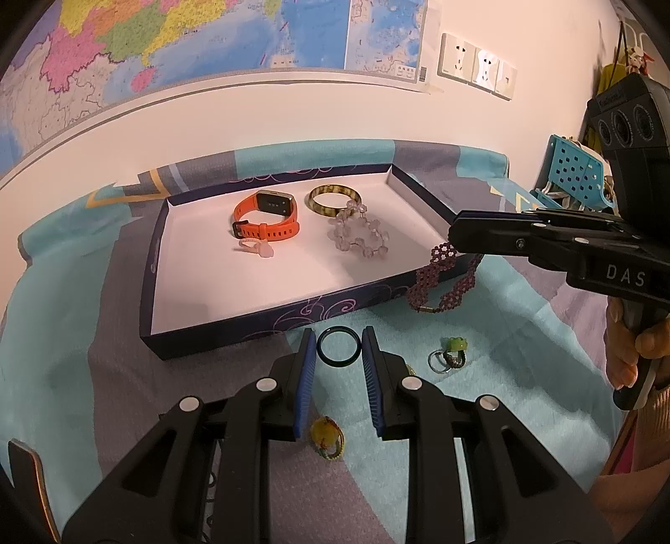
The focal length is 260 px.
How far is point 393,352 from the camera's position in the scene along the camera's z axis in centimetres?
17.2

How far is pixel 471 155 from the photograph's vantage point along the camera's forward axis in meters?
0.463

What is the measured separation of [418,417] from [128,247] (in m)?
0.305

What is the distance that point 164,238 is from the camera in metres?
0.216

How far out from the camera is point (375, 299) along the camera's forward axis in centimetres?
19.3

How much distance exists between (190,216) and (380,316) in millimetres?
235

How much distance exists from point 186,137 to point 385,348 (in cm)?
34.6

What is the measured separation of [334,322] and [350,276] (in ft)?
0.158

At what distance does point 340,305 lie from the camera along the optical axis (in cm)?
17.9

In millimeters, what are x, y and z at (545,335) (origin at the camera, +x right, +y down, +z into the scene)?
(203, 64, 182)

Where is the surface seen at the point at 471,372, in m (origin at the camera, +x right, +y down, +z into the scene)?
(0.099, 0.076, 0.160)

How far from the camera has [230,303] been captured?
0.186m

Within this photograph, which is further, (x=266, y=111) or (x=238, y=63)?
(x=266, y=111)

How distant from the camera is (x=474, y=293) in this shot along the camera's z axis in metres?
0.217

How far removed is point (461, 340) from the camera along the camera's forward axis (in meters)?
0.172

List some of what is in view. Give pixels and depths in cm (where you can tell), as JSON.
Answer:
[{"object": "dark green ring", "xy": [321, 349]}, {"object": "green stone", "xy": [458, 344], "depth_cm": 17.0}, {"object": "amber bangle", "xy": [335, 200]}, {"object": "dark blue box", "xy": [234, 330], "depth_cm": 15.2}, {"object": "orange watch", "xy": [267, 217]}, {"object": "blue perforated basket", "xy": [573, 175]}]

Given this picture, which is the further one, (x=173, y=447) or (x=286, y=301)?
(x=286, y=301)
